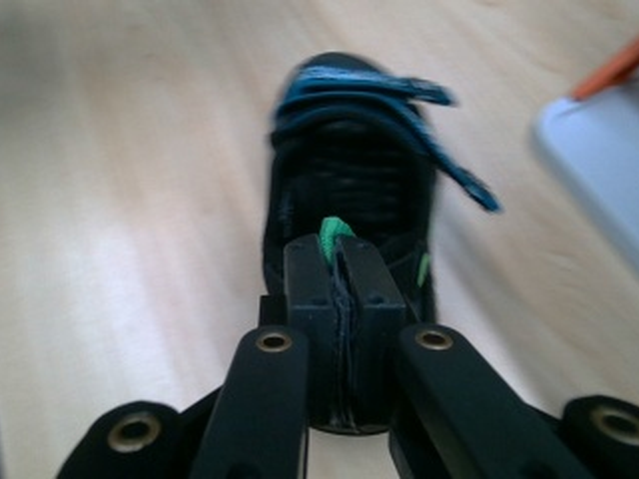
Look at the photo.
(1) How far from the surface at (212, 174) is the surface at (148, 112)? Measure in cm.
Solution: 6
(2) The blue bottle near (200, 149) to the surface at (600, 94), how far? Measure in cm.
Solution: not in view
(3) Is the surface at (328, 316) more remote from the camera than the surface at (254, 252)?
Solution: no
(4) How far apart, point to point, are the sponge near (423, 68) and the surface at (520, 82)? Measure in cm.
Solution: not in the image
